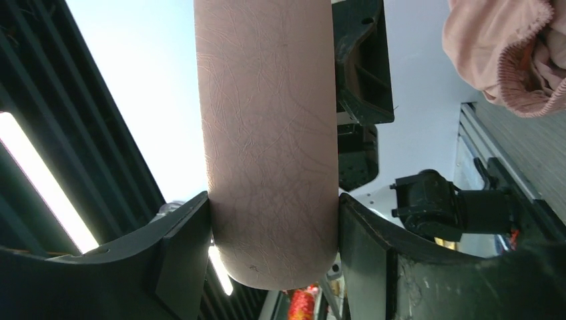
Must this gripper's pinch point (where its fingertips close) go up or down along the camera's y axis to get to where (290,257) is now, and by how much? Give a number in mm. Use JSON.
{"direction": "down", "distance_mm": 22}

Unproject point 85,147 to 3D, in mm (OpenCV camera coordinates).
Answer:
(-1593, -130, 2343)

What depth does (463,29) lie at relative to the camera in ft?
1.306

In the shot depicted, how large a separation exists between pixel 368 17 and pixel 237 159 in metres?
0.134

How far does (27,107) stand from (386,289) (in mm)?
2769

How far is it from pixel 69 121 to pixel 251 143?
2.721 metres

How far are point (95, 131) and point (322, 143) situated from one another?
2.844 metres

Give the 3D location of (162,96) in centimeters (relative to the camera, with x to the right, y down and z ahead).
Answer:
(-34.2, -19.7, 84.1)

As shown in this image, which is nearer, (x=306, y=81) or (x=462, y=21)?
(x=306, y=81)

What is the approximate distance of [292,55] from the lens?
0.111m

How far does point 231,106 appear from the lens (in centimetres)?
11.6

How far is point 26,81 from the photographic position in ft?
6.529

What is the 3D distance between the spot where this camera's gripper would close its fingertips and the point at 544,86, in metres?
0.319

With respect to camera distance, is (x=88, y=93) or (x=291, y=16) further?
(x=88, y=93)

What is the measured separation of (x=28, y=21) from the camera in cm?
204.7

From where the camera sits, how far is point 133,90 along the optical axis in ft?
2.825

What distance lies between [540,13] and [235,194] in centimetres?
35.9

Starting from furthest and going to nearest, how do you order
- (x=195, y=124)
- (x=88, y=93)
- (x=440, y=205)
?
(x=88, y=93) > (x=195, y=124) > (x=440, y=205)

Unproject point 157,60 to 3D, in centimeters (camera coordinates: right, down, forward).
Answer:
(-33.3, -28.2, 78.4)

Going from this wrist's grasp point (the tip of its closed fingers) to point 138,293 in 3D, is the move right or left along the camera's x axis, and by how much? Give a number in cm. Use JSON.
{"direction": "left", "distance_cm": 3.0}

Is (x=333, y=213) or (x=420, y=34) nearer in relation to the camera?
(x=333, y=213)

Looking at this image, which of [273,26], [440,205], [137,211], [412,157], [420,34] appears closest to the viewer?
[273,26]

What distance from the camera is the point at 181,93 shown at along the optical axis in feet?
2.684

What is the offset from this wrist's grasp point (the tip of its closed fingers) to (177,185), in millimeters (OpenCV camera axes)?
(-363, 61, 882)

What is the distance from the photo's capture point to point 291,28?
0.360 feet

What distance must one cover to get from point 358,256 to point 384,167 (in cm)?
69.6

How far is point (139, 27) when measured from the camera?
2.460 ft
